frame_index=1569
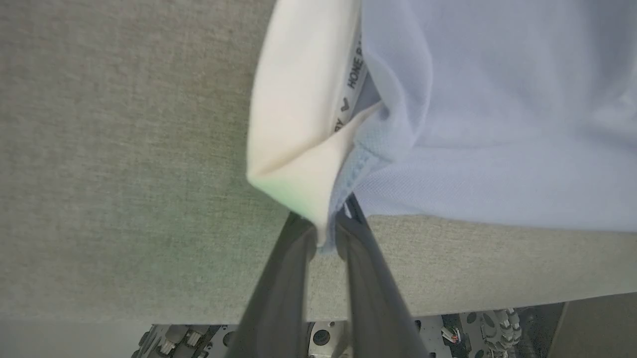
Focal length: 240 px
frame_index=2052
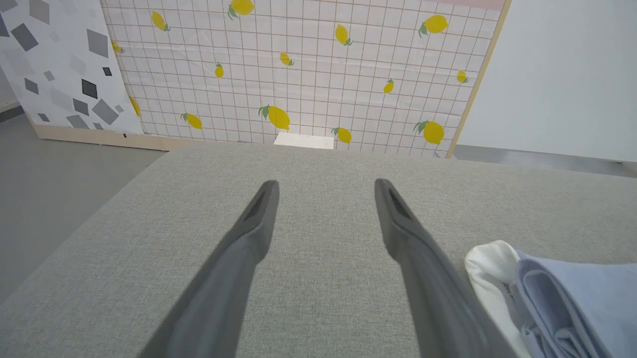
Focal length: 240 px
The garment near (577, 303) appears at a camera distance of 150 mm.
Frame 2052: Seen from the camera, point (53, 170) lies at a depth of 936 mm.
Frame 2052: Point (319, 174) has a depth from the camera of 373 mm.
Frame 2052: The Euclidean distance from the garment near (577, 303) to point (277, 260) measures 233 mm.
